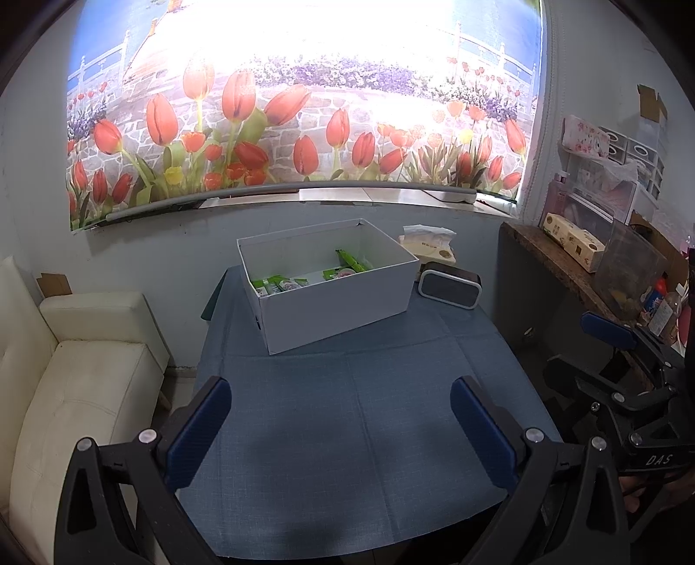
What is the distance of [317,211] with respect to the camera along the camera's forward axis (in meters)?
0.68

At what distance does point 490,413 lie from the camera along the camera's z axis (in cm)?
7.5

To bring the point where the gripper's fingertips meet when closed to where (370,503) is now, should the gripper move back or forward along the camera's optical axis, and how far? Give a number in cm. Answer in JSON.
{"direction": "forward", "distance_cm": 12.0}

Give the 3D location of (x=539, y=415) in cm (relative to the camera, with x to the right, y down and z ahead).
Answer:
(33.9, 19.9, 33.7)

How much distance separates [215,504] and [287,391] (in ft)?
0.65

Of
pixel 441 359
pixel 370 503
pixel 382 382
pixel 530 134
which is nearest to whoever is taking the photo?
pixel 370 503

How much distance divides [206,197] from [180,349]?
2.135 feet

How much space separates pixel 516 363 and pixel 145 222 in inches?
38.62

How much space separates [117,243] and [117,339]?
347mm

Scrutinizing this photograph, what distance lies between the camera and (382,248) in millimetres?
556

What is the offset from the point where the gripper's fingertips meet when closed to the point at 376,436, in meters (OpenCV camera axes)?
(0.045, 0.148, 0.195)

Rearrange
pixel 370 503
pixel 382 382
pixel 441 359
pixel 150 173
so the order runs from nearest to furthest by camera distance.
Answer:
pixel 370 503
pixel 382 382
pixel 441 359
pixel 150 173

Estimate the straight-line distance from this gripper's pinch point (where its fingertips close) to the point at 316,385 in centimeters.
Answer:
27.4

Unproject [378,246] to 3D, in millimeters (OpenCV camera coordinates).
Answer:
(78, -115, 565)

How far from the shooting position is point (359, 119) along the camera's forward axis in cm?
53.3

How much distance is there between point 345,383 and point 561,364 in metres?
0.32

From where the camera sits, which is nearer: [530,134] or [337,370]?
[337,370]

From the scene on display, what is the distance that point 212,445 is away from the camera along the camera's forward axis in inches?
11.33

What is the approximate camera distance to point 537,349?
126.0 cm

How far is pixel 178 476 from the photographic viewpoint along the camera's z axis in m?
0.06

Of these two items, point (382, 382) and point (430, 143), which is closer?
point (382, 382)

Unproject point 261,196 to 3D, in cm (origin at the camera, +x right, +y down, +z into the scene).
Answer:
(-22.5, -28.7, 67.6)

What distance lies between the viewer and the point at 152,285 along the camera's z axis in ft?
2.35

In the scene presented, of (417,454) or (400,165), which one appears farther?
(400,165)

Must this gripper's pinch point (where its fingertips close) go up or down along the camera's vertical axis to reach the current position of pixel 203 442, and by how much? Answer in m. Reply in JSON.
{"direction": "down", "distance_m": 0.017}

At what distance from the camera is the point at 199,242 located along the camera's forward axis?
0.67 meters

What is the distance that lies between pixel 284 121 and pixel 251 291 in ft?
1.33
